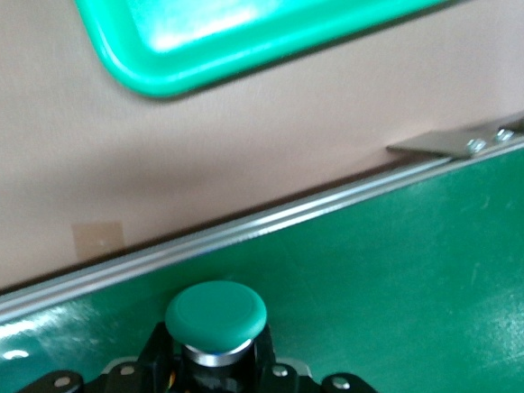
To retreat from the green tray at [164, 47], should a gripper at the image's centre head left or right in the picture?
right
If you guide a person facing the camera toward the green tray at [164, 47] by clock directions, with 12 straight ahead, is it closer to 9 o'clock or 3 o'clock?
3 o'clock
